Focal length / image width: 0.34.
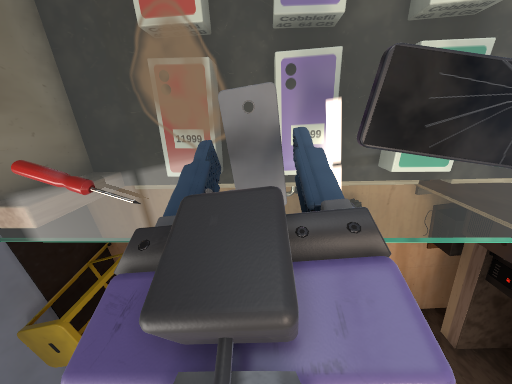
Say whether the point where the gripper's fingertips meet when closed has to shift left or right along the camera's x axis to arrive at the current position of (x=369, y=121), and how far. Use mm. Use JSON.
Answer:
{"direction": "right", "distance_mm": 91}

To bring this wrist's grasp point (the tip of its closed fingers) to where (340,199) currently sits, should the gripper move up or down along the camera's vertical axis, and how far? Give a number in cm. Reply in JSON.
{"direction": "down", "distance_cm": 3.8}

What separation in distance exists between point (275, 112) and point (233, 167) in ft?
0.195

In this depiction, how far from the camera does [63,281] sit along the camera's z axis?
1.179 m

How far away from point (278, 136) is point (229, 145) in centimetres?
4.4

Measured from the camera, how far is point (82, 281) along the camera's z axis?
4.227 feet

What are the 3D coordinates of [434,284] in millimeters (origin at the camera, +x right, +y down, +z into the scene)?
(1339, 694, 1448)

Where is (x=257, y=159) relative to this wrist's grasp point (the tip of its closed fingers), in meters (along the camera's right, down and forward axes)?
(0.003, 0.005, 0.019)

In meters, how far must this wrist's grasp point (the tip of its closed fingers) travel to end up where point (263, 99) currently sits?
0.041

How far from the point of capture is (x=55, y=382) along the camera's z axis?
1.090 metres

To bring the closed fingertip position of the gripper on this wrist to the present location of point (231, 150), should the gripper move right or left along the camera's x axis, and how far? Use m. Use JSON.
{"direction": "left", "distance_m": 0.021}

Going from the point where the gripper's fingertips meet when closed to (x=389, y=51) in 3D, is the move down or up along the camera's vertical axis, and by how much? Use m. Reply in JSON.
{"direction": "up", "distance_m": 0.065}

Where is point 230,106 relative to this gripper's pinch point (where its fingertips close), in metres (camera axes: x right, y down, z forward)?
(-0.020, -0.036, 0.005)

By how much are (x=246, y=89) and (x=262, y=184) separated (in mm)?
81

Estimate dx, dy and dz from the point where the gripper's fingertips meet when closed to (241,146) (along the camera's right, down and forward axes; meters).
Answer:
(-0.011, -0.006, 0.016)

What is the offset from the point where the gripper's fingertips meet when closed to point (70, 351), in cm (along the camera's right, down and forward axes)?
(-87.4, 78.7, 75.6)

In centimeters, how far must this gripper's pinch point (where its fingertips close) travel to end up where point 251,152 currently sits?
1.8

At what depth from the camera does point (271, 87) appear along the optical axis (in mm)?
153

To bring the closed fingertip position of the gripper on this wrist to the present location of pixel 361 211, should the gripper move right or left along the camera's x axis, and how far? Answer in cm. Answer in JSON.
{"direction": "right", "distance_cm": 4.0}

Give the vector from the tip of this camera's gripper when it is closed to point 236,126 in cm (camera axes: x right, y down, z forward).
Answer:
(-1.5, -2.2, 1.0)
